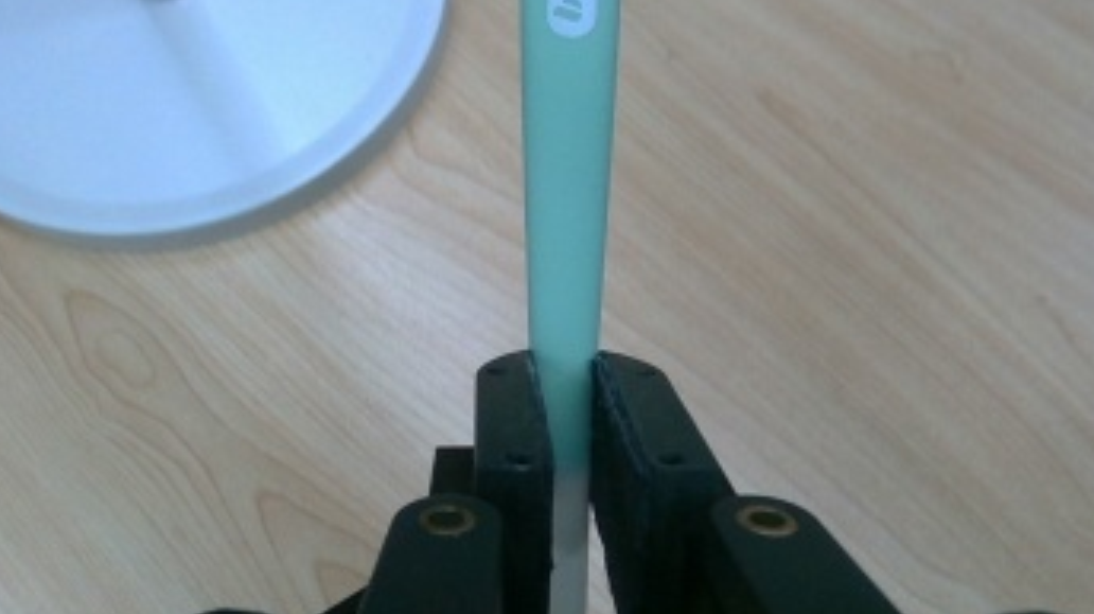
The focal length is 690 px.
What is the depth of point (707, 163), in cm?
24.4
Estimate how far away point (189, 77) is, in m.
0.243
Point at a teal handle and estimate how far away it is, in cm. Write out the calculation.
Pixel: (564, 214)
Opposite edges: (526, 225), (605, 225)
Apparent size = 605 - 526 = 79 px
Physical size ≈ 1.0 cm
Distance from the camera = focal length × physical size / apparent size = 690 × 1.0 / 79 = 8.7 cm
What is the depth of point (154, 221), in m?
0.226
